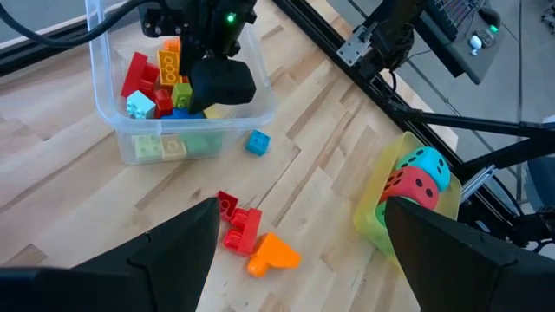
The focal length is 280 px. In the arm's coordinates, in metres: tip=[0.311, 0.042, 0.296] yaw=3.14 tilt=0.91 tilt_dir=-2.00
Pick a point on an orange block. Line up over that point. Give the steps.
Orange block: pixel (274, 255)
Going straight down, the gripper lands at: (176, 268)
Error right in the image ≈ 0.124 m
Error up in the image ≈ 0.019 m
Image right, in the arm's axes = (cos(yaw), sin(yaw)) = (cos(3.14), sin(3.14)) = (-1.000, 0.002)
Image up, in the arm's axes = (-sin(yaw), cos(yaw)) = (-0.002, -1.000)
Move = error right × image right + error up × image up = 0.124 × (-1.000, 0.002) + 0.019 × (-0.002, -1.000) = (-0.124, -0.019) m
Target = tip + move = (0.311, 0.042) + (-0.124, -0.019) = (0.187, 0.023) m
Length of the move = √((-0.124)² + (-0.019)²) = 0.125 m
Lined up already (within 0.02 m)? 0.125 ≥ 0.02, so no
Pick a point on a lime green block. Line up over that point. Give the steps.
Lime green block: pixel (182, 92)
Going straight down, the gripper lands at: (176, 268)
Error right in the image ≈ -0.036 m, after correcting for the viewing angle (in raw pixels, the point is right of the landing spot)
Error up in the image ≈ 0.222 m
Image right, in the arm's axes = (cos(yaw), sin(yaw)) = (cos(3.14), sin(3.14)) = (-1.000, 0.002)
Image up, in the arm's axes = (-sin(yaw), cos(yaw)) = (-0.002, -1.000)
Move = error right × image right + error up × image up = -0.036 × (-1.000, 0.002) + 0.222 × (-0.002, -1.000) = (0.036, -0.222) m
Target = tip + move = (0.311, 0.042) + (0.036, -0.222) = (0.347, -0.180) m
Length of the move = √(0.036² + (-0.222)²) = 0.225 m
Lined up already (within 0.02 m)? 0.225 ≥ 0.02, so no
